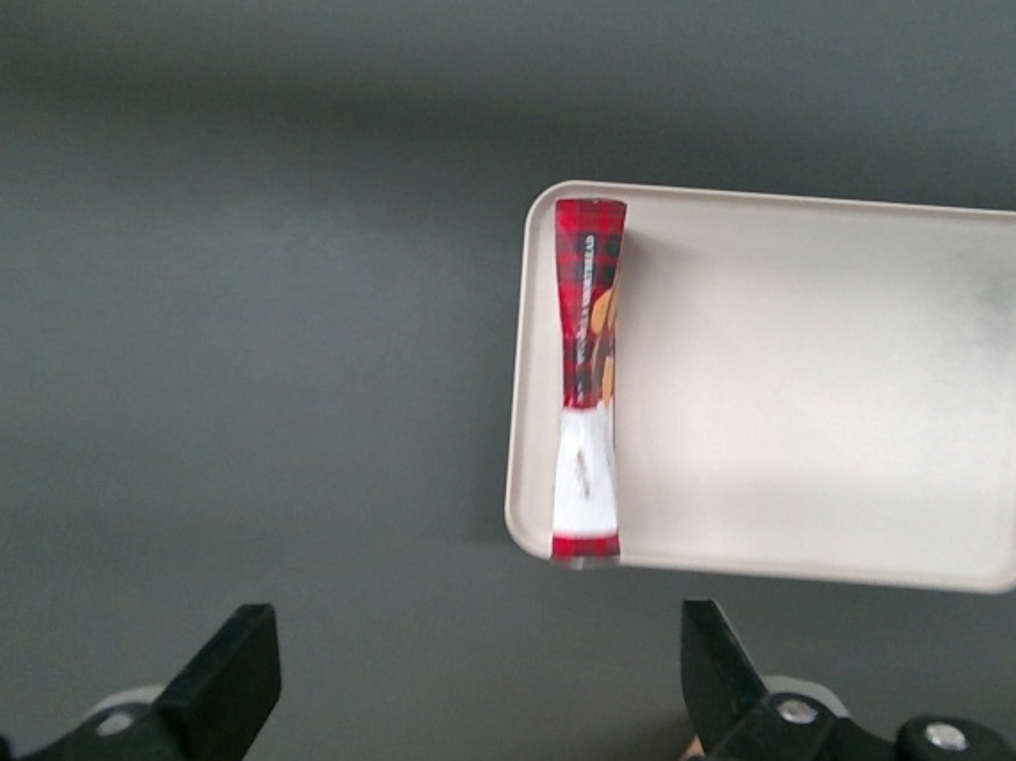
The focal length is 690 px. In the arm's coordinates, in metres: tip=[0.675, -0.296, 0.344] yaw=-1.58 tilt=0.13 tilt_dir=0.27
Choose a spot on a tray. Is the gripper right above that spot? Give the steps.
Tray: at (842, 380)
Spot straight below the gripper: (522, 443)
Offset right in the image ≈ 0.221 m
Offset up in the image ≈ 0.043 m
Image right, in the arm's axes = (cos(yaw), sin(yaw)) = (cos(-1.58), sin(-1.58)) = (-0.009, -1.000)
Image up, in the arm's axes = (-sin(yaw), cos(yaw)) = (1.000, -0.009)
Move = offset right · image right + offset up · image up = 0.221 · (-0.009, -1.000) + 0.043 · (1.000, -0.009) = (0.041, -0.221) m
Target = tip + move = (0.675, -0.296) + (0.041, -0.221) = (0.716, -0.517) m
Length of the move = √(0.041² + (-0.221)²) = 0.225 m
Lined up (within 0.02 m)? 0.225 ≥ 0.02, so no
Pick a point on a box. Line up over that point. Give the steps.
Box: at (587, 376)
Spot straight below the gripper: (522, 443)
Offset right in the image ≈ 0.040 m
Offset up in the image ≈ 0.049 m
Image right, in the arm's axes = (cos(yaw), sin(yaw)) = (cos(-1.58), sin(-1.58)) = (-0.009, -1.000)
Image up, in the arm's axes = (-sin(yaw), cos(yaw)) = (1.000, -0.009)
Move = offset right · image right + offset up · image up = 0.040 · (-0.009, -1.000) + 0.049 · (1.000, -0.009) = (0.049, -0.040) m
Target = tip + move = (0.675, -0.296) + (0.049, -0.040) = (0.724, -0.336) m
Length of the move = √(0.049² + (-0.040)²) = 0.063 m
Lined up before the move (within 0.02 m)? 0.063 ≥ 0.02, so no
